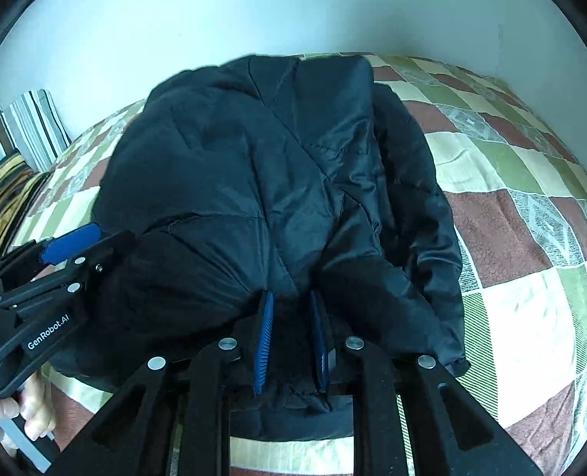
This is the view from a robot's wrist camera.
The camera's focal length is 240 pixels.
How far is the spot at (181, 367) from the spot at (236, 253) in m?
About 0.052 m
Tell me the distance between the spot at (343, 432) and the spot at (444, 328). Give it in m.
About 0.076 m
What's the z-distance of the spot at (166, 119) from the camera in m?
About 0.119 m
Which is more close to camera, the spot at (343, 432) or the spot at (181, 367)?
The spot at (181, 367)
